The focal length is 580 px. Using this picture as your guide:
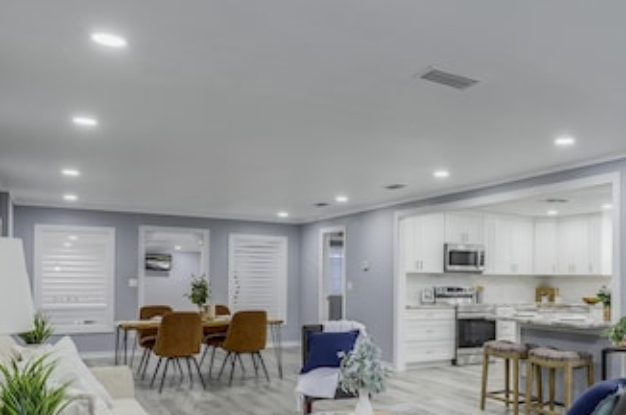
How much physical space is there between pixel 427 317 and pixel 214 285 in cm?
427

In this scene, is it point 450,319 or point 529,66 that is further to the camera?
point 450,319

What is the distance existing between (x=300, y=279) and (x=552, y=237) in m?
4.94

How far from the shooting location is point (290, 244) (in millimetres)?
11575

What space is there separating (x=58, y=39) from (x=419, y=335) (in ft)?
20.4

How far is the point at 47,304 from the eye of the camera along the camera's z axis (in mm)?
9970

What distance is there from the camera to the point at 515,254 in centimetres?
905

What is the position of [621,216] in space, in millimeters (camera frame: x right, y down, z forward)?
(2692, 57, 4705)

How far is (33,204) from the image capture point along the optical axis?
10.1 meters

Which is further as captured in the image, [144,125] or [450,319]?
[450,319]

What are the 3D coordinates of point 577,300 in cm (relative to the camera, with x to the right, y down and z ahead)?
(437, 152, 889)

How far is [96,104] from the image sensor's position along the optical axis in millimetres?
4380

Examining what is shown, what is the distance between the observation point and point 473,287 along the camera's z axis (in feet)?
29.9

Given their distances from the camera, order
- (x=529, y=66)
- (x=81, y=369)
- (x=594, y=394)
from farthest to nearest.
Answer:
(x=81, y=369)
(x=529, y=66)
(x=594, y=394)

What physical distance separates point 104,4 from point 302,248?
8963 mm

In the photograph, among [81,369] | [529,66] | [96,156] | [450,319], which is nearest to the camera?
[529,66]

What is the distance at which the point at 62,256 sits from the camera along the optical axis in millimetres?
10147

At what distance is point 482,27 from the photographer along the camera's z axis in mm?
2666

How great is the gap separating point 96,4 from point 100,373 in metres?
2.79

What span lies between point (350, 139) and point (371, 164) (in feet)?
3.27

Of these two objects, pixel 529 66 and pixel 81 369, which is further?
pixel 81 369

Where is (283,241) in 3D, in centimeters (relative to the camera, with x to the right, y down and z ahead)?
(-50, 69, 1151)

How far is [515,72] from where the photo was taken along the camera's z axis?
316cm
